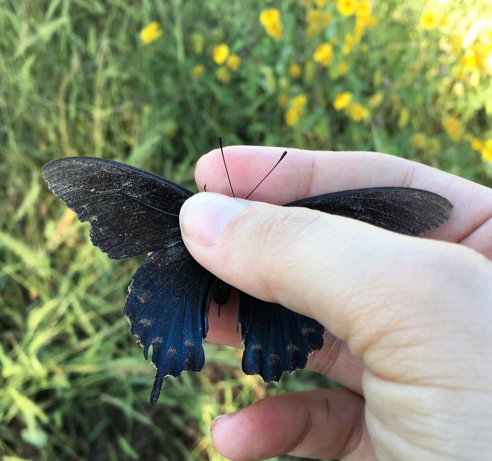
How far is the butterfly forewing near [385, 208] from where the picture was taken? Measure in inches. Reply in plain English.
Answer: Maybe 4.4 inches.
